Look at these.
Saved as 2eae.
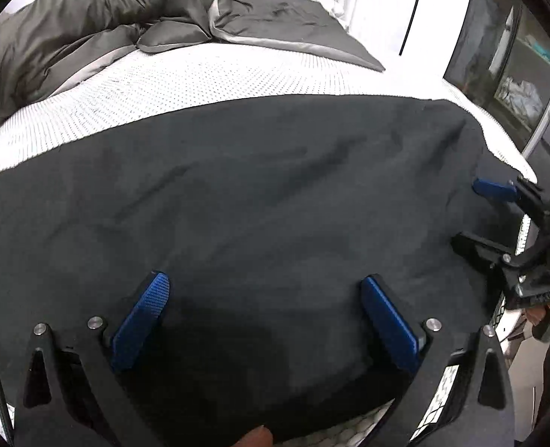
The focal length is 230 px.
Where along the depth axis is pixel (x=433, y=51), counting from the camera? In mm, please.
1143

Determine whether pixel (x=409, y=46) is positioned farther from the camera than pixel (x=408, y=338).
yes

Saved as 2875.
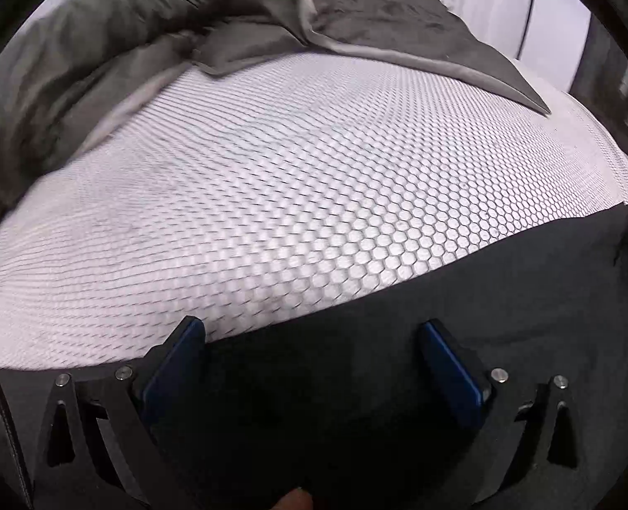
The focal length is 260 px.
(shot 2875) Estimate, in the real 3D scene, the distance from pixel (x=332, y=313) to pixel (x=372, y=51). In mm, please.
465

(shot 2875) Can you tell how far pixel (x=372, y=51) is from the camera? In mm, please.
348

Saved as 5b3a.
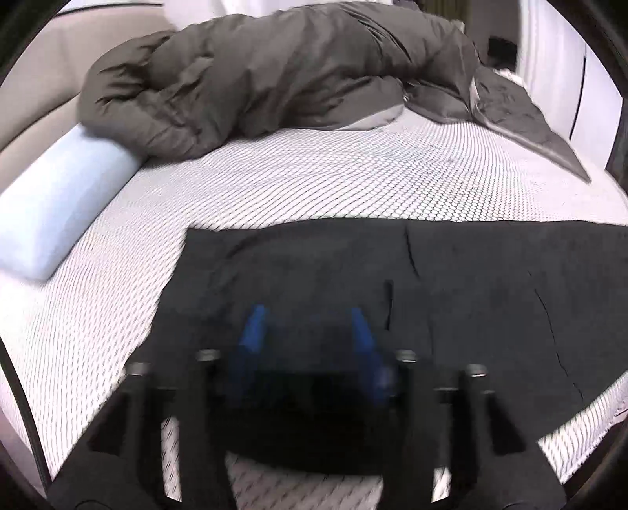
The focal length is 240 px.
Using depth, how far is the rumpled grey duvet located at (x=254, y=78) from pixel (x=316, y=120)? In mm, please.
170

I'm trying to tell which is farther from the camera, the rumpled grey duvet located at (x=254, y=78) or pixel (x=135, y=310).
rumpled grey duvet located at (x=254, y=78)

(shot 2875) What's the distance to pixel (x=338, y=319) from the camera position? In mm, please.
119

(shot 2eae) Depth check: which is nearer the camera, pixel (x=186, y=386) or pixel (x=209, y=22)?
pixel (x=186, y=386)

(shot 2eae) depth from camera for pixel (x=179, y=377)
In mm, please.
89

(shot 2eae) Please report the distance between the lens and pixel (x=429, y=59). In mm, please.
1220

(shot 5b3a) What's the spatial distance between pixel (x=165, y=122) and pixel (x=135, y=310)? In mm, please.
415

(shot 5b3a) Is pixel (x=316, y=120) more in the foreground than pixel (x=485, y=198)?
no

